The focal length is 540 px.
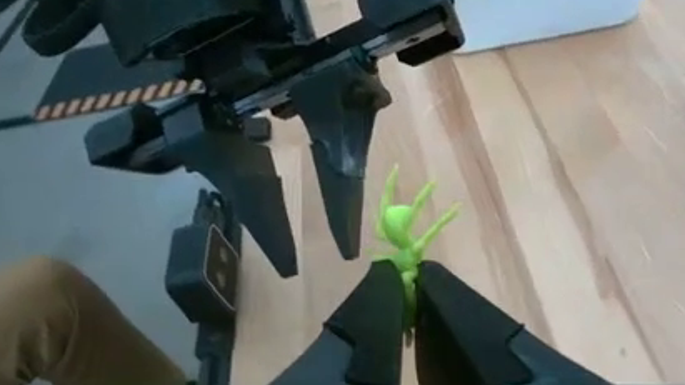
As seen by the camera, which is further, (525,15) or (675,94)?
(525,15)

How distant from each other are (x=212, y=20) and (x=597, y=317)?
26.2cm

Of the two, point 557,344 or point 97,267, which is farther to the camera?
point 97,267

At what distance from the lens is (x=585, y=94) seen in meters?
0.425

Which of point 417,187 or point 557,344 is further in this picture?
point 417,187

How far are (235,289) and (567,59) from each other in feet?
1.083

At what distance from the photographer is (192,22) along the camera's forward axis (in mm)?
198

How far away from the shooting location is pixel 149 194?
1.713 metres

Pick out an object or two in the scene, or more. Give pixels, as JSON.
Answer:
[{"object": "spider", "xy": [404, 224]}]

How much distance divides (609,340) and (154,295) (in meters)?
1.328

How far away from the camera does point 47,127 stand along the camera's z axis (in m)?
2.104

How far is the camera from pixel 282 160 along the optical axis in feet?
1.449

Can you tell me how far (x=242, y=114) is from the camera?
10.31 inches

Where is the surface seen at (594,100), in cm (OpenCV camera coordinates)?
(19.6, -7.1, 41.9)

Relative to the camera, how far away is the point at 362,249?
370 mm

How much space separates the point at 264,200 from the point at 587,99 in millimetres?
287

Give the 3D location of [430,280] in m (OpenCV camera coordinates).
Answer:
(0.015, 0.015, 0.095)

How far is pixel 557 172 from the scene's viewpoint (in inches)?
15.05
